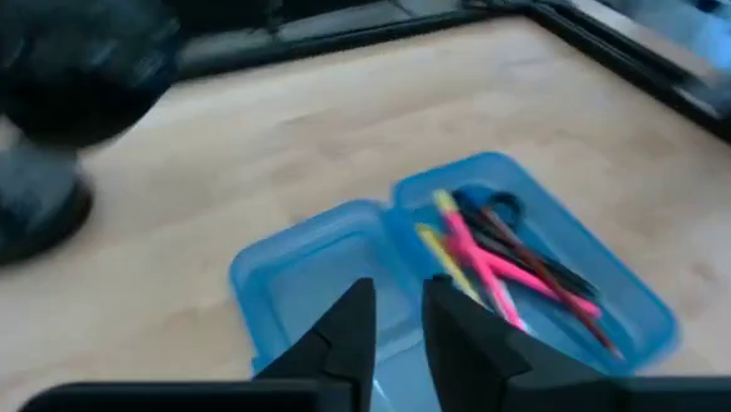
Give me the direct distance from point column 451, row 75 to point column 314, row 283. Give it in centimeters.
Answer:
34.8 cm.
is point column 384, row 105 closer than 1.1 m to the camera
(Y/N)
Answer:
Y.
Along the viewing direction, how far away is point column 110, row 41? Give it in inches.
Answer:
8.6 in.
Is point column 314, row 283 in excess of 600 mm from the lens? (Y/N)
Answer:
N.
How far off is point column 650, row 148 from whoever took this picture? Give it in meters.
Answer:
0.435 m.
